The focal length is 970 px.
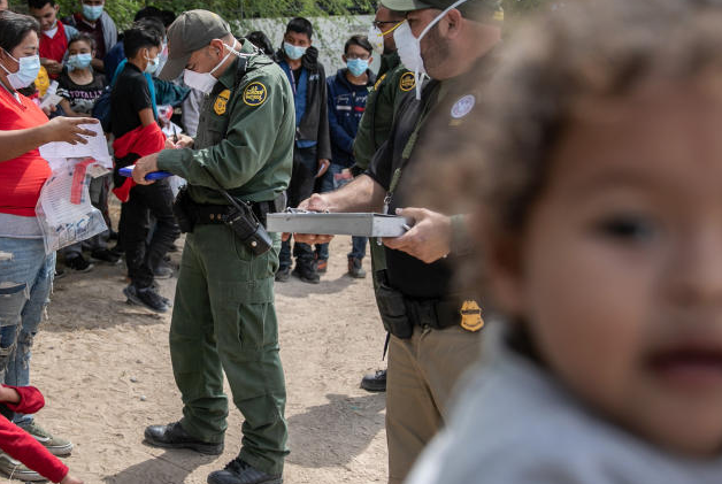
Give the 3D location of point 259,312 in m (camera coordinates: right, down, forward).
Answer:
(-0.48, 0.33, 4.54)

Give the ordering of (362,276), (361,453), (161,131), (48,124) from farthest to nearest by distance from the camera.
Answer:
(362,276)
(161,131)
(361,453)
(48,124)

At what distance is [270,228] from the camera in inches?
143

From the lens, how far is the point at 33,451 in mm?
3423

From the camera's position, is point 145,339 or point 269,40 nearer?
point 145,339

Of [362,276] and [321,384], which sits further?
[362,276]

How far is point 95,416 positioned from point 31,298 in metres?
1.19

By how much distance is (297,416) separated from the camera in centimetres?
577

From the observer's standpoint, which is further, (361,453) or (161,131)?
(161,131)

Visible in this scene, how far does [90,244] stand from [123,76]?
1961 millimetres

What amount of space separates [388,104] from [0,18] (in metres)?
1.82

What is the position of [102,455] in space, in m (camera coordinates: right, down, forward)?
(-1.34, 1.12, 4.94)

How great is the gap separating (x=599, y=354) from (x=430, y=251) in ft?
7.33

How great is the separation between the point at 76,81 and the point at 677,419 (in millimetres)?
7546

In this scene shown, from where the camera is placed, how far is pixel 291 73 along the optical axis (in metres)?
8.58

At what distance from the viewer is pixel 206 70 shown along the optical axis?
4.56m

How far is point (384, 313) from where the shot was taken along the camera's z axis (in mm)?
3403

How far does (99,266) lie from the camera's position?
8.34 meters

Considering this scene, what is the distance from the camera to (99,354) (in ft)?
21.0

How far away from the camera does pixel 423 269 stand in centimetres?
324

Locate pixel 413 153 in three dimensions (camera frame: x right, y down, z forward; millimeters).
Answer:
(174, -304, 3356)

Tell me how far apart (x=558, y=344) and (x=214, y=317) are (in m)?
4.01

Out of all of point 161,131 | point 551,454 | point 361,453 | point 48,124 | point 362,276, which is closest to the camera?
point 551,454
